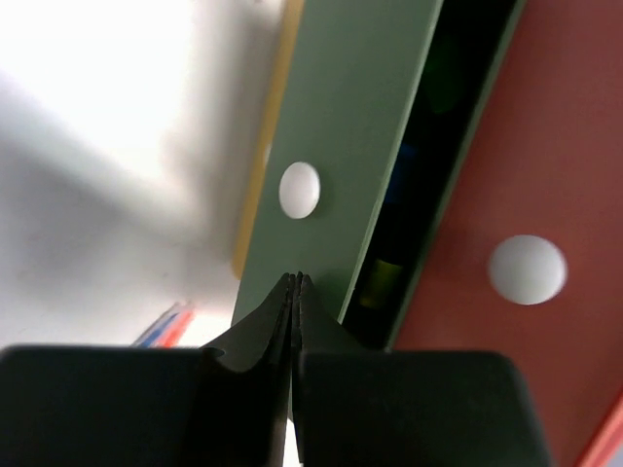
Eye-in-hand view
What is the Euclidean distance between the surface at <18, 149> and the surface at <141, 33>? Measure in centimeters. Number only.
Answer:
8.2
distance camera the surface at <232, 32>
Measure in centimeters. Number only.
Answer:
21.6
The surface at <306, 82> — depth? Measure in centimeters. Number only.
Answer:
14.5
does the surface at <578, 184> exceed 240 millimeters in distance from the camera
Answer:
no
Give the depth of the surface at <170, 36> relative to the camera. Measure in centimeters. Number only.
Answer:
19.9
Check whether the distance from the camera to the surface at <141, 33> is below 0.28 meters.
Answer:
yes
